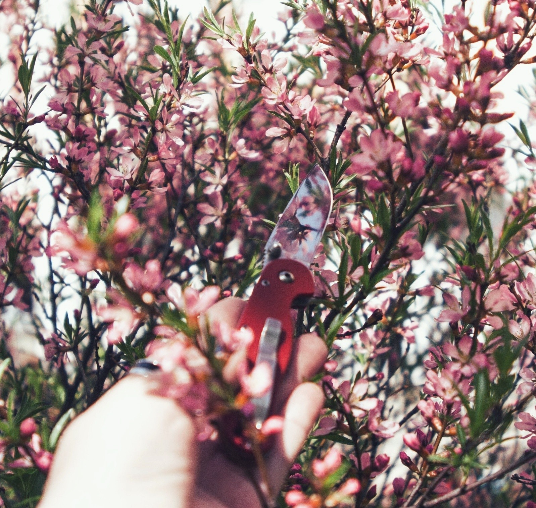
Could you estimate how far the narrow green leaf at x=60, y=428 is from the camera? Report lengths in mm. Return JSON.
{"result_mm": 349}

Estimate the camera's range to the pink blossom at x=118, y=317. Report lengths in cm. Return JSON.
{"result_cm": 28.9}

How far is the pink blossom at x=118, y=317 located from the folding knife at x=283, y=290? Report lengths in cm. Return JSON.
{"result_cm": 10.5}

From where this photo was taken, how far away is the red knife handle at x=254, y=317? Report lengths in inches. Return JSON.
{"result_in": 14.4}

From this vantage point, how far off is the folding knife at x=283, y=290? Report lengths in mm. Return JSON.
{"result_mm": 363}

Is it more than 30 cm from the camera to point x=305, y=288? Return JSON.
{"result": true}

